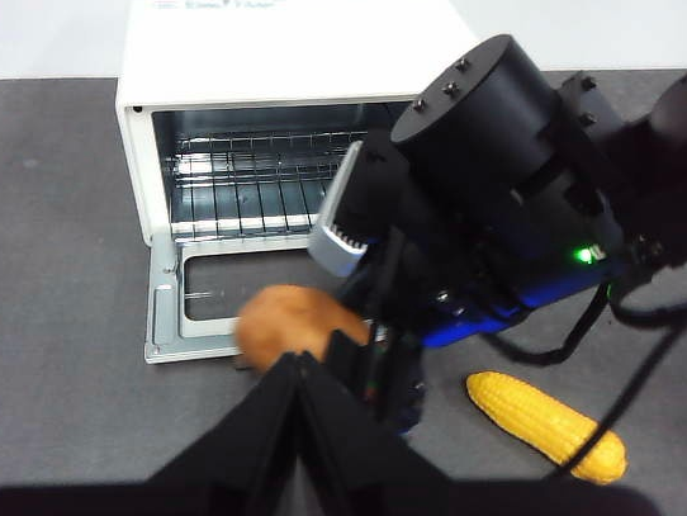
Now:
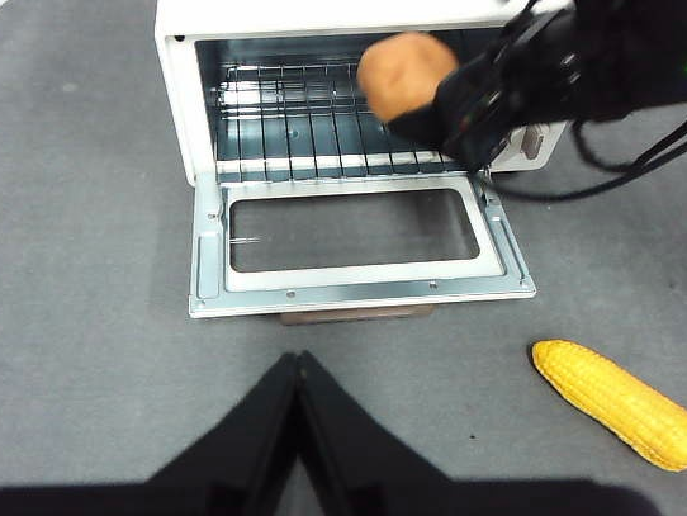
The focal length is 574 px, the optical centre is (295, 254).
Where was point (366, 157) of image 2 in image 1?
[310, 217]
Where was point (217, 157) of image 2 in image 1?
[172, 219]
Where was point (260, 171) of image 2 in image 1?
[212, 231]
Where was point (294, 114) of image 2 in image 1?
[243, 182]
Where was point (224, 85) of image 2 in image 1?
[179, 156]
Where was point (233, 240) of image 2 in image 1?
[187, 294]
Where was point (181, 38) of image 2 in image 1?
[139, 109]
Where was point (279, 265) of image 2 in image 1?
[232, 316]
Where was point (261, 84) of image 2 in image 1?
[213, 155]
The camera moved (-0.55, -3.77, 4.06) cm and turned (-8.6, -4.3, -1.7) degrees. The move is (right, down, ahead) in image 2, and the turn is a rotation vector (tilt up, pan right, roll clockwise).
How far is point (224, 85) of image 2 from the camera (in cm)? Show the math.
Match in image 1: (179, 156)
Lens distortion: small
Corrected for the turn = (179, 156) rotated by (8.6, 4.3, 1.7) degrees = (224, 63)
Parallax in y = 63 - 85 = -22 px
Pixels from centre = 63 - 254 = -191 px
Depth = (focal length * move down - pixels from centre * move ahead) / parallax = (574 * (-3.77) - (-191) * 4.06) / (-22) = (-2163.98 - (-775.46)) / (-22) = -1388.52 / (-22) = 63.1 cm
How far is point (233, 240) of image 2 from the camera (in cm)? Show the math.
Match in image 1: (187, 294)
Lens distortion: small
Corrected for the turn = (187, 294) rotated by (8.6, 4.3, 1.7) degrees = (231, 205)
Parallax in y = 205 - 240 = -35 px
Pixels from centre = 205 - 254 = -49 px
Depth = (focal length * move down - pixels from centre * move ahead) / parallax = (574 * (-3.77) - (-49) * 4.06) / (-35) = (-2163.98 - (-198.94)) / (-35) = -1965.04 / (-35) = 56.1 cm
